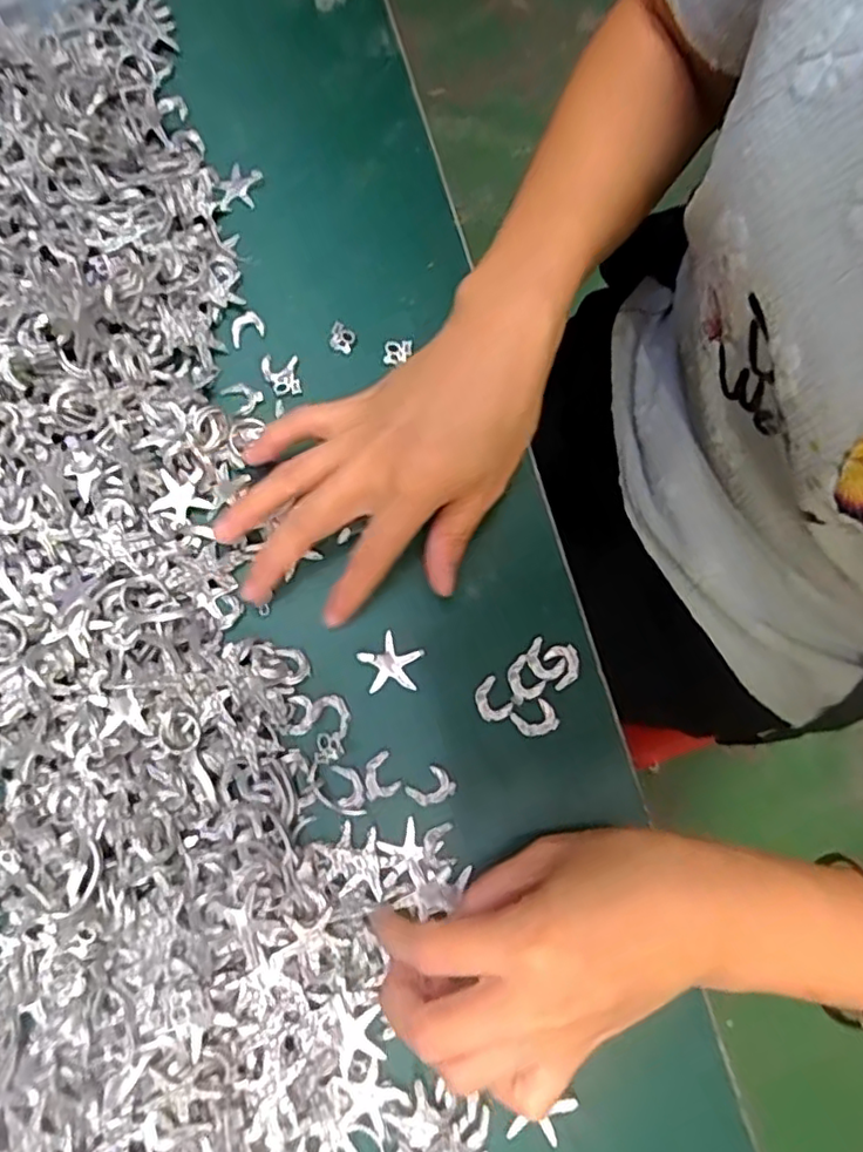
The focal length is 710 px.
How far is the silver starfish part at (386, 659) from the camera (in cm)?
32.5
